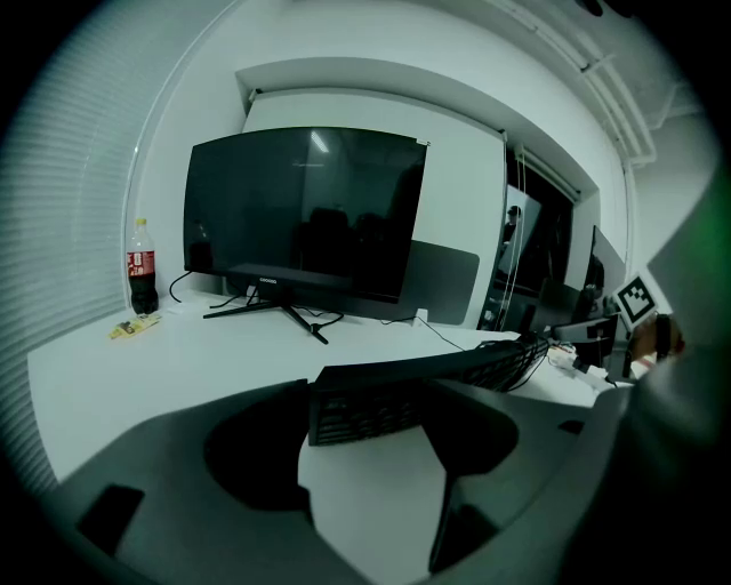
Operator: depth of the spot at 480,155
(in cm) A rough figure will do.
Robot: 58 centimetres.
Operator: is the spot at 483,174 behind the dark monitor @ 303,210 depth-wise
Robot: Yes.
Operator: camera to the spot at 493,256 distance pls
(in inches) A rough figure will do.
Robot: 27 inches.
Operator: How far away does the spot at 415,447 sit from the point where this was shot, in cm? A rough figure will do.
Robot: 16 centimetres.
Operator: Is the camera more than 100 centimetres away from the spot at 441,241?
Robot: No.
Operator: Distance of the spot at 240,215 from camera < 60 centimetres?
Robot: Yes.
